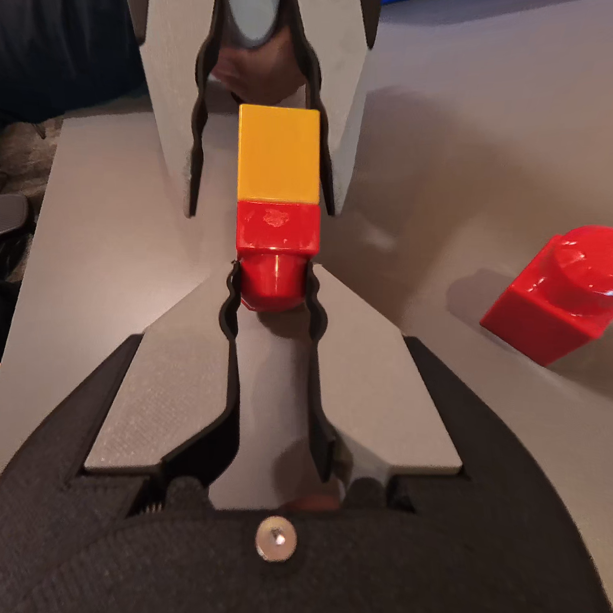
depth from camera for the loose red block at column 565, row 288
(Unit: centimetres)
12.6 centimetres.

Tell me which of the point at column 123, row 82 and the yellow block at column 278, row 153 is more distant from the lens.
The point at column 123, row 82.

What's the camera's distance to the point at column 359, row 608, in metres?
0.045 metres.

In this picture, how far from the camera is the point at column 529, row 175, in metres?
0.206 metres.

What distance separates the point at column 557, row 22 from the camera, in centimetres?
25.8 centimetres.

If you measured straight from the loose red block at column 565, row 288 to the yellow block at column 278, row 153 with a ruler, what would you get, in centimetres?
11.1 centimetres.

